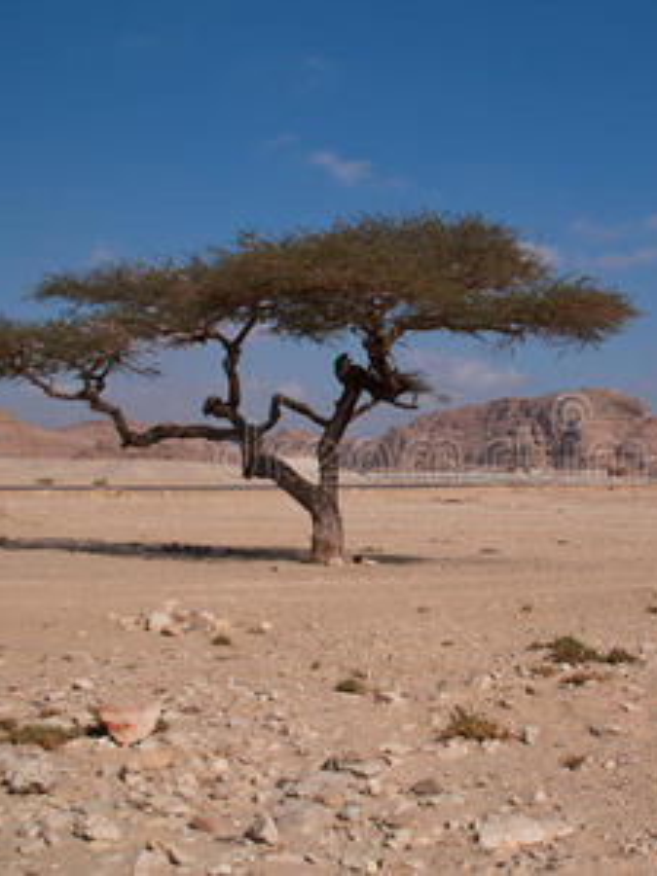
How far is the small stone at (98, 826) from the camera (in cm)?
501.2
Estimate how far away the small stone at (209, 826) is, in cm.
519.1
